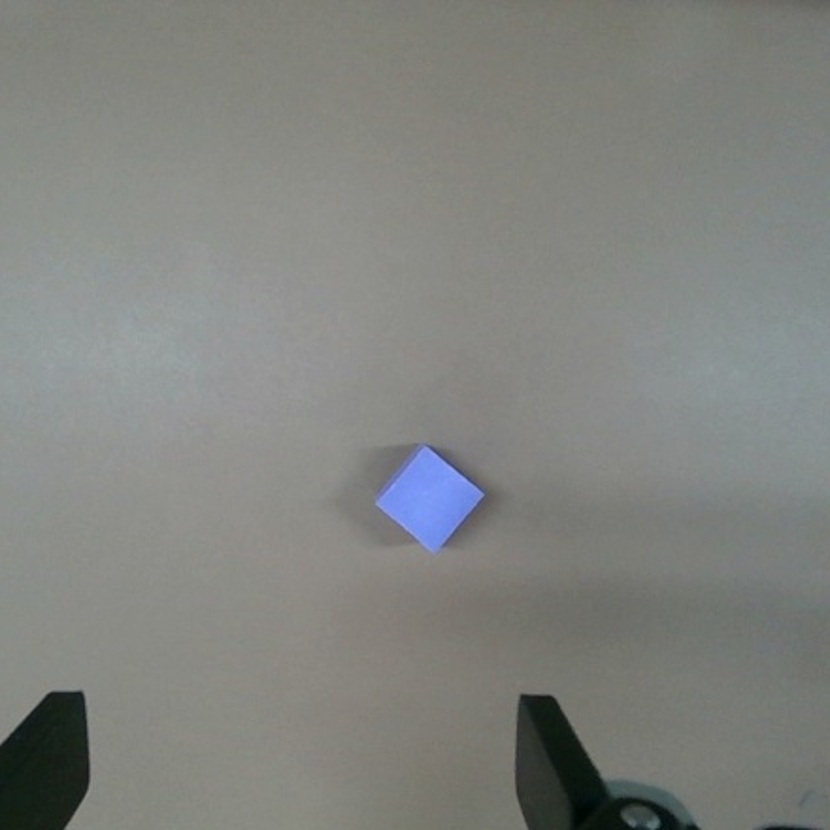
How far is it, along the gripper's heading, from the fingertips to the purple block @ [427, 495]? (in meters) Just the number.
0.400
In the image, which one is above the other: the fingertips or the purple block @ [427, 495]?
the purple block @ [427, 495]
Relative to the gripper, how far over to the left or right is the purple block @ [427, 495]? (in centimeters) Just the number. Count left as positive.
-7.1
